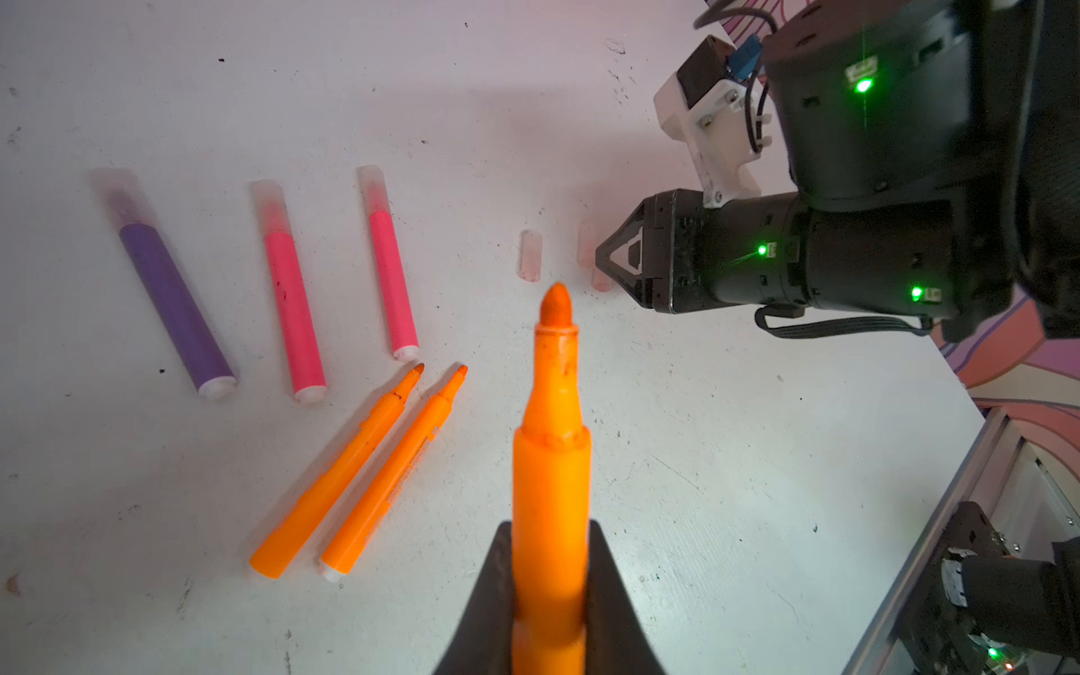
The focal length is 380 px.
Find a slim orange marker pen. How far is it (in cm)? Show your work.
Position in the image: (553, 441)
Edge pixels: (513, 478), (589, 480)
Span in the image = √((589 − 513)² + (480 − 478)²) = 76 px
Actual span ≈ 1.5 cm
Distance from the camera = focal length × actual span ÷ span in the image = 380 × 1.5 ÷ 76 = 7.5 cm
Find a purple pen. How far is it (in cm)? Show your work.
Position in the image: (163, 282)
Edge pixels: (107, 170), (222, 397)
Span in the image = √((222 − 107)² + (397 − 170)²) = 254 px
Actual span ≈ 14.4 cm
Distance from the camera = focal length × actual span ÷ span in the image = 380 × 14.4 ÷ 254 = 21.5 cm
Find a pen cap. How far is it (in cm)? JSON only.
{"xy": [373, 184], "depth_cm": 26.9}
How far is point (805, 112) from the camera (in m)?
0.13
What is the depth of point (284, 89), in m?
0.28
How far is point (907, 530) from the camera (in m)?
0.36
